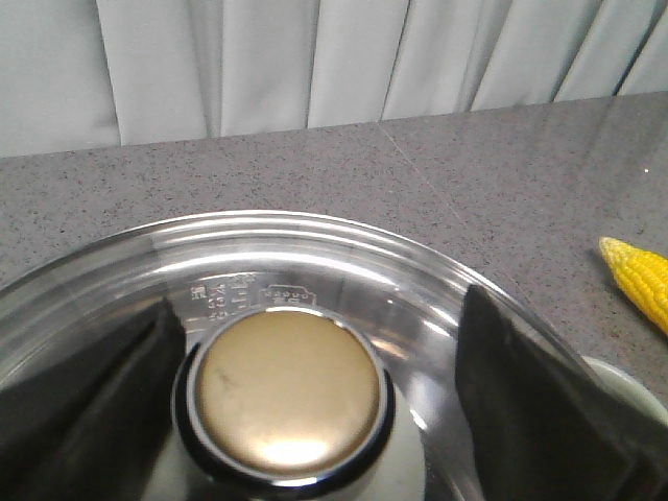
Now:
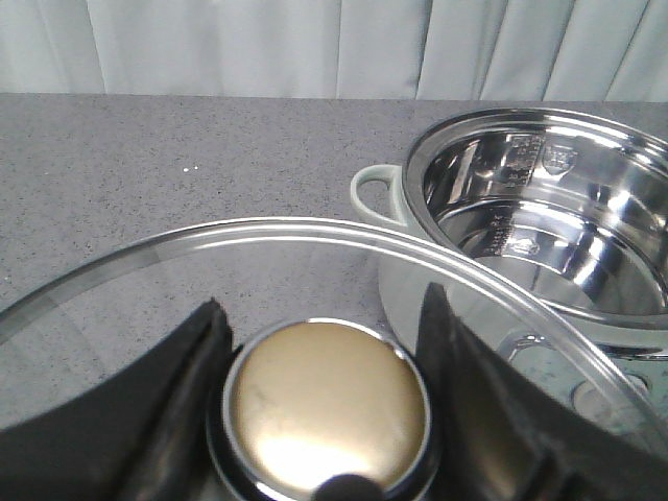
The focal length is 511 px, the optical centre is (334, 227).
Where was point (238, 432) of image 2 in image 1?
moved
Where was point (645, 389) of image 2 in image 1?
out of view
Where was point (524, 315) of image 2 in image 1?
moved
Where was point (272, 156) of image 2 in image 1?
out of view
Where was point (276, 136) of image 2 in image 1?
out of view
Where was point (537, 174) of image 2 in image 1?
hidden
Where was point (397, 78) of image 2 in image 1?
[77, 118]
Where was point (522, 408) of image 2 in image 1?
on the gripper
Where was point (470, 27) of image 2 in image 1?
[173, 37]
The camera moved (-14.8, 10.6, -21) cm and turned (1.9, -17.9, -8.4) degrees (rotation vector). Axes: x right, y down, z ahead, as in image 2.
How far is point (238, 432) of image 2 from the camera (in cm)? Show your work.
Same point in image 1: it moved, so can't triangulate
Depth ≈ 9.0 cm
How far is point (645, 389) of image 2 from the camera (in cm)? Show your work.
Same point in image 1: out of view, so can't triangulate
Depth ≈ 28.2 cm
